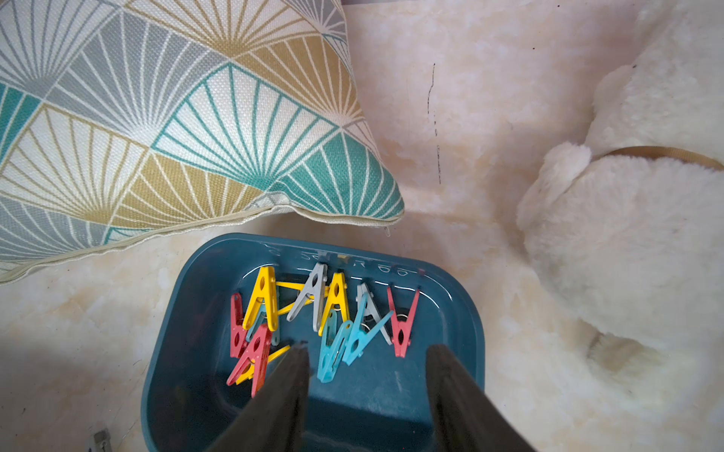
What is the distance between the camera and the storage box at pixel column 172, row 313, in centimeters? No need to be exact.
Roughly 21 cm from the viewpoint.
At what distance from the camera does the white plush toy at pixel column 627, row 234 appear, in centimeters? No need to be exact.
Estimated at 14 cm.
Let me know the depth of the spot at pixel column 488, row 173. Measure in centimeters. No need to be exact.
The camera is 27 cm from the spot at pixel column 488, row 173.
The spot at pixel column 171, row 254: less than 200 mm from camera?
no
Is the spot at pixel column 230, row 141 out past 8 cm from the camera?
yes
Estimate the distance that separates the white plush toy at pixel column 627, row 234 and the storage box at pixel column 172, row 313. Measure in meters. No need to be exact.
That's roughly 0.32 m.
